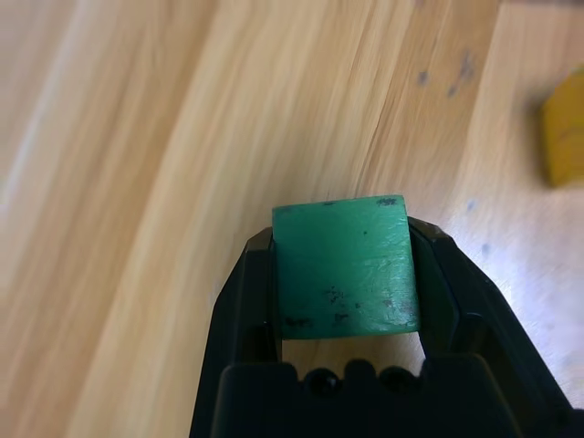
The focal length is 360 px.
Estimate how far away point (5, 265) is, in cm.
19.5
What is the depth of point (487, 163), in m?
0.159
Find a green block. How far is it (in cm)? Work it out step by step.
Location: (343, 251)
Endpoints: (338, 201), (351, 334)
Span in pixels = √((351 − 338)² + (334 − 201)²) = 134 px
Real span ≈ 3.9 cm
Distance from the camera = focal length × real span ÷ span in pixels = 360 × 3.9 ÷ 134 = 10.5 cm
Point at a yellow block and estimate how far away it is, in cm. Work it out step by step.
Location: (564, 107)
Endpoints: (563, 82), (563, 184)
Span in pixels = 184 − 82 = 102 px
Real span ≈ 4.1 cm
Distance from the camera = focal length × real span ÷ span in pixels = 360 × 4.1 ÷ 102 = 14.5 cm
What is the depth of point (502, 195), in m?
0.155
